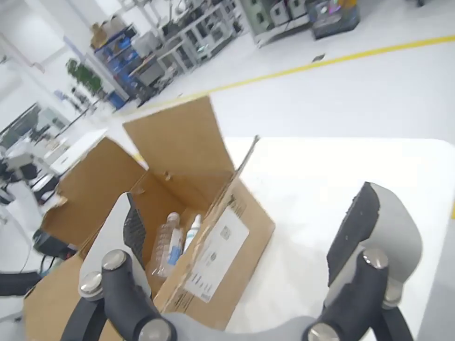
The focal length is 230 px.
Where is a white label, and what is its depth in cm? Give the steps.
Location: (227, 237)
Edges: (193, 294), (238, 217)
Size in the image = sqrt((238 - 193)^2 + (294 - 217)^2) = 89 px
Real size: about 12.8 cm
Distance = focal length * real size / size in the image = 230 * 12.8 / 89 = 33.1 cm
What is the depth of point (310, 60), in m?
2.335
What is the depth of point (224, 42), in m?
4.962
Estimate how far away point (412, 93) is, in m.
1.344
